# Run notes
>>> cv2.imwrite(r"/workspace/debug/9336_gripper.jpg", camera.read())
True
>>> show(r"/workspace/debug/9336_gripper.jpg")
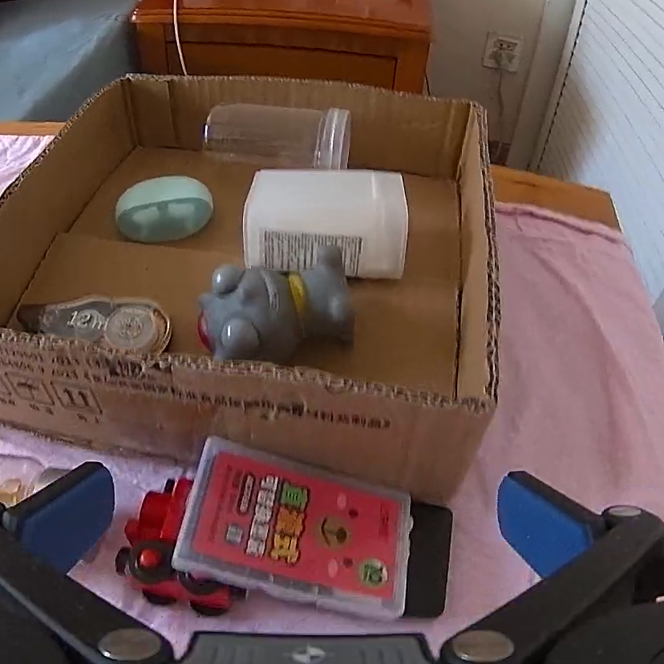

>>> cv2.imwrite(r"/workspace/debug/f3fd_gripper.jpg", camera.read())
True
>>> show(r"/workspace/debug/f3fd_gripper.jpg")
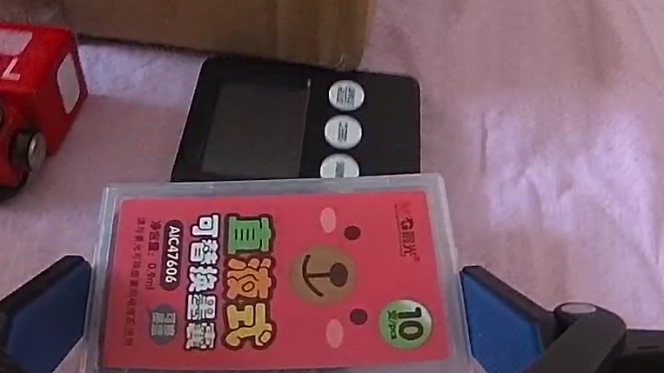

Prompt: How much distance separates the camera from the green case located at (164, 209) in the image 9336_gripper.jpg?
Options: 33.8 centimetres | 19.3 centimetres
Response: 33.8 centimetres

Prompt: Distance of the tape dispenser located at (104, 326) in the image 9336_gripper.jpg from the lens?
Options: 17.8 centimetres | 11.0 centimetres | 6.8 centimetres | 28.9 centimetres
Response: 28.9 centimetres

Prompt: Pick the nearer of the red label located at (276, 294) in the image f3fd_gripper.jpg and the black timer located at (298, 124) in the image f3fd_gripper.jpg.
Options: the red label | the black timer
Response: the red label

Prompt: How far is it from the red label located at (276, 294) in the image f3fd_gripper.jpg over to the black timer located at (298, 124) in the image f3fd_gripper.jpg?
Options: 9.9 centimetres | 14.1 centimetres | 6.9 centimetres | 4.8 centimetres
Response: 6.9 centimetres

